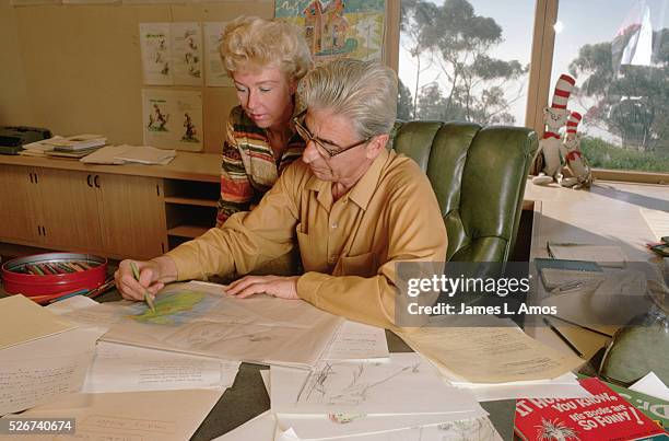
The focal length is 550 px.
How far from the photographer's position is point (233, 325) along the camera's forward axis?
1077mm

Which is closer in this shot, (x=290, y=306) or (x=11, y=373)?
(x=11, y=373)

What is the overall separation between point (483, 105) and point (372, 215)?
68.9 inches

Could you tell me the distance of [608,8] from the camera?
2586 millimetres

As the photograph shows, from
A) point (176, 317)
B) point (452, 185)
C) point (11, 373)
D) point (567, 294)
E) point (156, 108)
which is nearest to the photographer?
point (11, 373)

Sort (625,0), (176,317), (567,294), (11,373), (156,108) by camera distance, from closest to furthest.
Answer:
1. (11,373)
2. (176,317)
3. (567,294)
4. (625,0)
5. (156,108)

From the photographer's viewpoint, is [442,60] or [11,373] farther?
[442,60]

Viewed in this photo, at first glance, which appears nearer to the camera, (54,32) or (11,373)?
(11,373)

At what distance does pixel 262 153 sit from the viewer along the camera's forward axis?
177cm

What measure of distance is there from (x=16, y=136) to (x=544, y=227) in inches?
122

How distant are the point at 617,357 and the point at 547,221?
4.04 feet

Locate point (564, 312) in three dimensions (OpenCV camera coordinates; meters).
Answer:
(0.51, 0.20, 1.21)

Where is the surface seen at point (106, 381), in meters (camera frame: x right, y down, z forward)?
(-0.37, 0.26, 0.89)

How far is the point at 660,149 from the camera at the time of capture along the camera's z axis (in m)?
2.67

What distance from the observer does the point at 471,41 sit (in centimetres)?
279

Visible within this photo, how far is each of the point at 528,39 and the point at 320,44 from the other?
105 cm

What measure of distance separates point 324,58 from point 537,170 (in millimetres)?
1242

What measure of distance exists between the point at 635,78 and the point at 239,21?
2012mm

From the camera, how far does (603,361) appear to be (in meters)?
0.95

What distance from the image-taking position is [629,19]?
2570 mm

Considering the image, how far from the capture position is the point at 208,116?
3264 mm

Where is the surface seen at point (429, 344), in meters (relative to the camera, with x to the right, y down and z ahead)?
(0.18, 0.23, 1.02)

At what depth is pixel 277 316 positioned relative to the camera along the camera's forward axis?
112 centimetres
